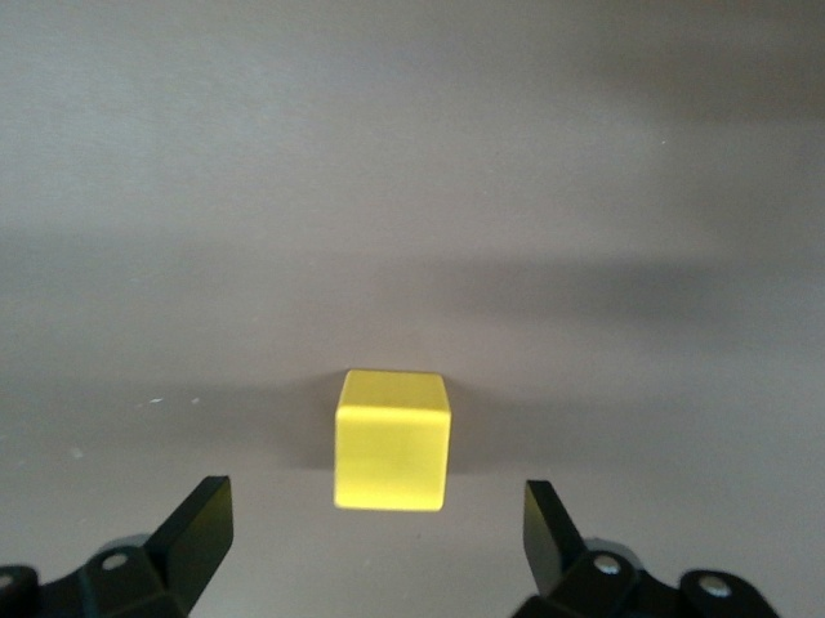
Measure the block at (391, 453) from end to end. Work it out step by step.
Physical size ~ 6.8 cm
Opposite edges: (389, 510), (395, 372)
Size in pixels = sqrt((395 - 389)**2 + (510 - 372)**2) = 138 px
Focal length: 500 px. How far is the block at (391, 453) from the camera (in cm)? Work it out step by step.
Distance from the camera = focal length * physical size / size in pixels = 500 * 6.8 / 138 = 24.6 cm
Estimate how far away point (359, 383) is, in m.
0.250
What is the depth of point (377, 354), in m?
0.265
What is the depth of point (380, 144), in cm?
23.9
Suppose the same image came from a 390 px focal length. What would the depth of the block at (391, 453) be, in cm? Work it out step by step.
Distance from the camera = focal length * physical size / size in pixels = 390 * 6.8 / 138 = 19.2 cm
